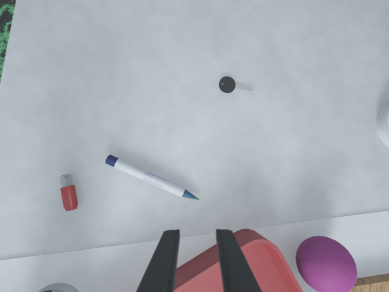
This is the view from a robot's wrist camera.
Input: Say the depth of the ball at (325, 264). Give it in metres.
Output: ~0.246 m
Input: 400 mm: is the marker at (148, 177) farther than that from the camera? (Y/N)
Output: N
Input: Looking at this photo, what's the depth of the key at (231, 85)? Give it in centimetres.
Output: ~32.4 cm
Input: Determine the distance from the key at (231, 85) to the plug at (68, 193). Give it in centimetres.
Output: ~26.8 cm
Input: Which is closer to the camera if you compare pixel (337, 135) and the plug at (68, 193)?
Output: the plug at (68, 193)
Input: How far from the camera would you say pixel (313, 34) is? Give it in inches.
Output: ~14.0 in
